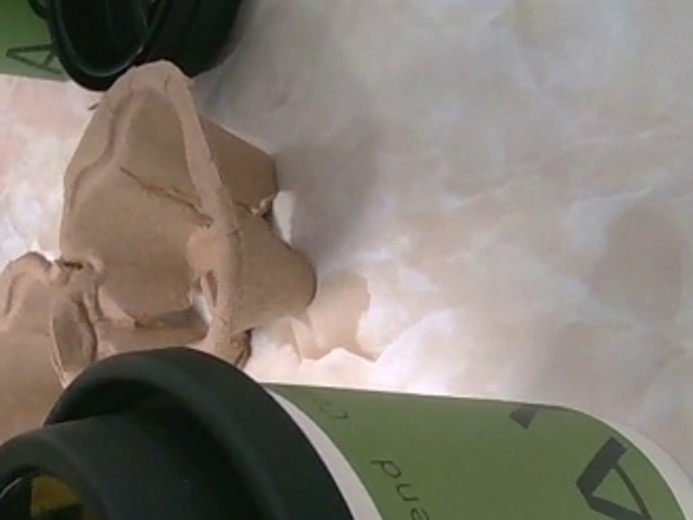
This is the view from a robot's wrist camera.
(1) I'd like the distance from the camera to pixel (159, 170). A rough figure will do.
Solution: about 11 inches
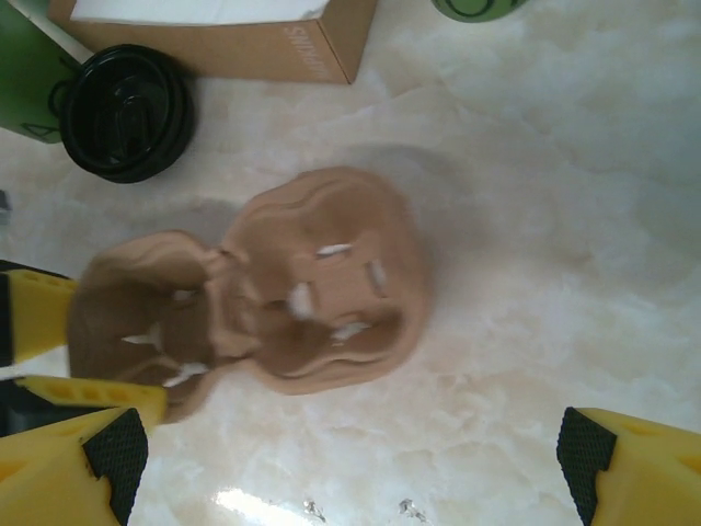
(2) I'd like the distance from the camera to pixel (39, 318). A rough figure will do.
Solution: about 10 inches
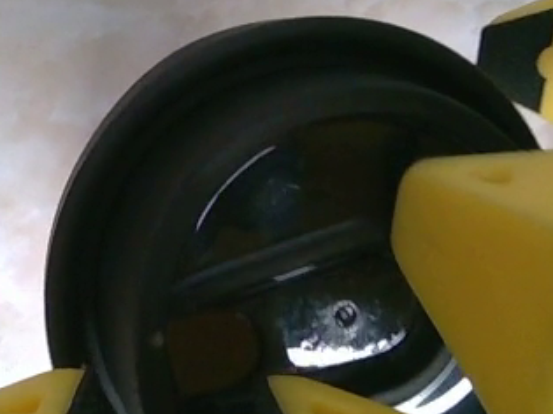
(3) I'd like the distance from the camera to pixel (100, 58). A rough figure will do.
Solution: about 8 inches
